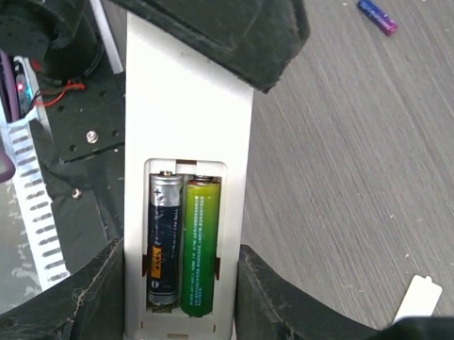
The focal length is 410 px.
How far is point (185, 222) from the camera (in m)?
0.128
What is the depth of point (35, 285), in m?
0.351
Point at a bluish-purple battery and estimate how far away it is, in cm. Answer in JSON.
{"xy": [379, 18], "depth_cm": 37.0}
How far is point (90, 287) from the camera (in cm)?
9.5
